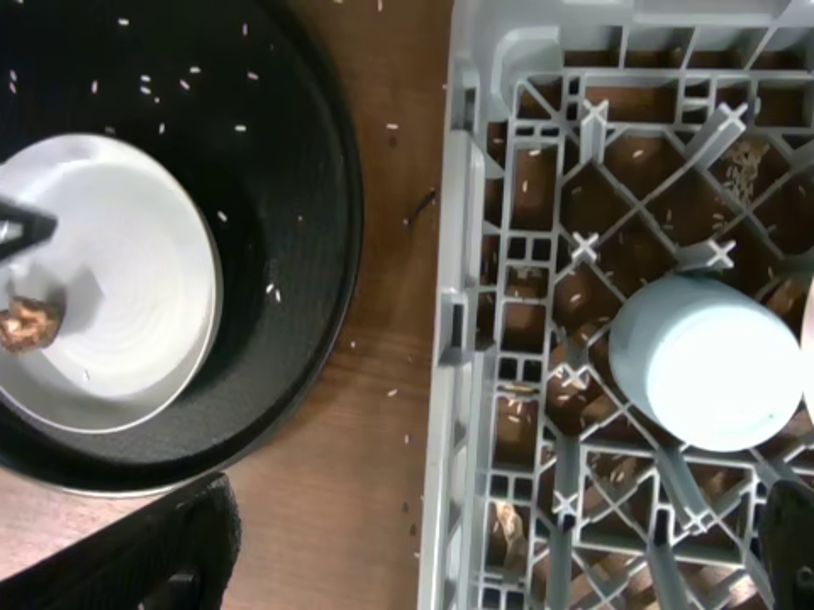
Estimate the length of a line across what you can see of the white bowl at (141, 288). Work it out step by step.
Physical size ~ 19.4 cm
Opposite edges: (57, 426), (132, 146)
Size in the image = sqrt((132 - 57)**2 + (426 - 146)**2) = 290 px
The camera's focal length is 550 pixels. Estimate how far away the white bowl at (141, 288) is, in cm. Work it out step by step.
Depth = focal length * physical size / size in the image = 550 * 19.4 / 290 = 36.8 cm
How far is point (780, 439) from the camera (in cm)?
29.3
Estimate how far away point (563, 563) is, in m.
0.289
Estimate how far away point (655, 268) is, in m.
0.307
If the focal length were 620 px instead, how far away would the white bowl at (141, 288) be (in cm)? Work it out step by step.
Depth = focal length * physical size / size in the image = 620 * 19.4 / 290 = 41.5 cm
